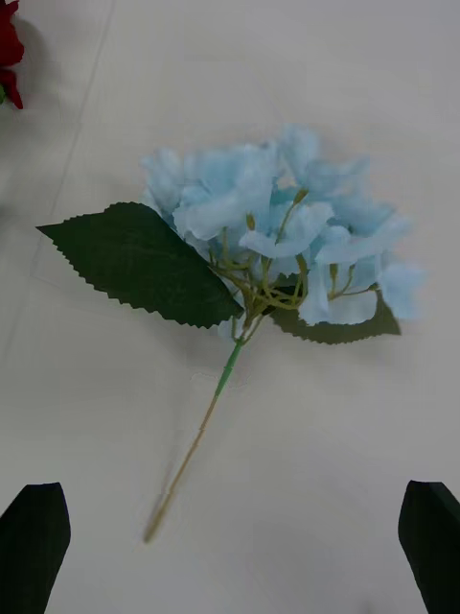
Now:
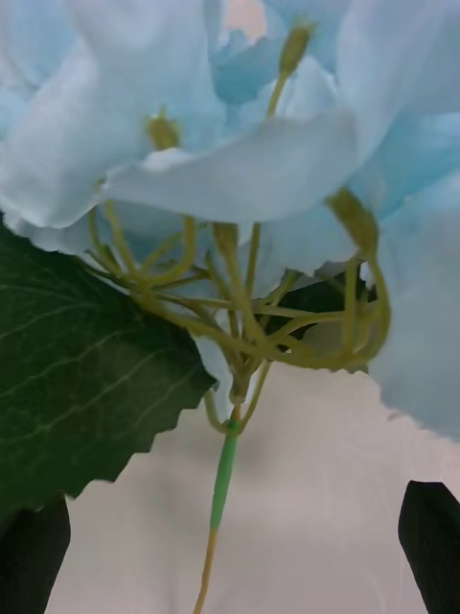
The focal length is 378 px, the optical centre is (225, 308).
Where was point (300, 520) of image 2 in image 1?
[256, 417]
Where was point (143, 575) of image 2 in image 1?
[159, 433]
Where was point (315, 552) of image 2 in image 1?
[261, 438]
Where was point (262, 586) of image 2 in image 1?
[226, 453]
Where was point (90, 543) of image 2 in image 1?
[133, 407]
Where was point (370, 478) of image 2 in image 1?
[300, 400]
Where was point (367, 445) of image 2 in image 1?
[302, 381]
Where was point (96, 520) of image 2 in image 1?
[140, 394]
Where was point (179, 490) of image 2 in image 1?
[193, 386]
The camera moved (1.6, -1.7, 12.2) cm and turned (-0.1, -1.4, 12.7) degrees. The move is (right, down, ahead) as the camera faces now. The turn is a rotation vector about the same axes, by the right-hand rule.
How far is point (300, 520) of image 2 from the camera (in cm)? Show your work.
Match in image 1: (256, 417)
Lens distortion: small
Without the rotation = (256, 417) rotated by (0.1, 1.4, -12.7) degrees = (288, 406)
Parallax in y = 406 − 520 = -114 px
Pixels from centre = 406 − 308 = 98 px
Depth = (focal length × move down − pixels from centre × move ahead) / parallax = (378 × (-1.7) − 98 × 12.2) / (-114) = (-642.6 − 1195.6) / (-114) = -1838.2 / (-114) = 16.1 cm
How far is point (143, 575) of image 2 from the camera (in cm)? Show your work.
Match in image 1: (159, 433)
Lens distortion: small
Without the rotation = (159, 433) rotated by (0.1, 1.4, -12.7) degrees = (197, 442)
Parallax in y = 442 − 575 = -133 px
Pixels from centre = 442 − 308 = 134 px
Depth = (focal length × move down − pixels from centre × move ahead) / parallax = (378 × (-1.7) − 134 × 12.2) / (-133) = (-642.6 − 1634.8) / (-133) = -2277.4 / (-133) = 17.1 cm
